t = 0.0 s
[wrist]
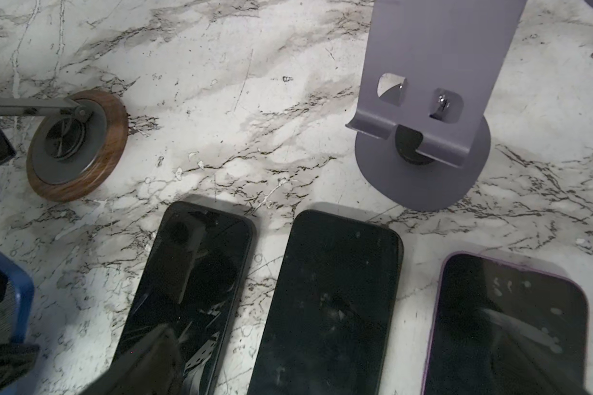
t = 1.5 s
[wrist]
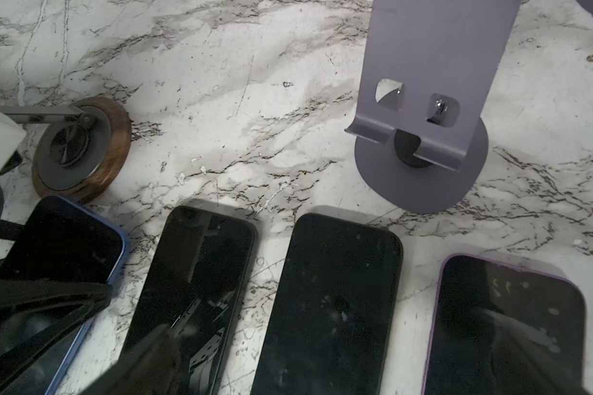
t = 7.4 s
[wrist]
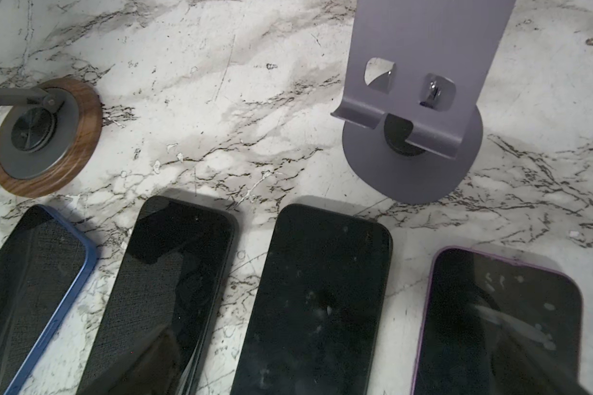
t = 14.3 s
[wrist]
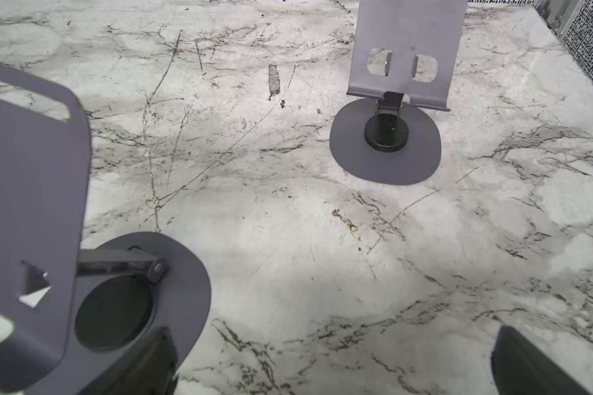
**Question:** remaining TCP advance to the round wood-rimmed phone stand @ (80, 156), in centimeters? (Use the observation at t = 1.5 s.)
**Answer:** Approx. 17.8 centimeters

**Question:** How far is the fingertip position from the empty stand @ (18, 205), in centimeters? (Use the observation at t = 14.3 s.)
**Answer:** Approx. 10.8 centimeters

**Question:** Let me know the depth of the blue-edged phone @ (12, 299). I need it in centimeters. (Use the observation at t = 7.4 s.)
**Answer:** Approx. 22.1 centimeters

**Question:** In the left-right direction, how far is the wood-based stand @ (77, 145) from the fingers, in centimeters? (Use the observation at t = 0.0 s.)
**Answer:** Left 21.7 centimeters

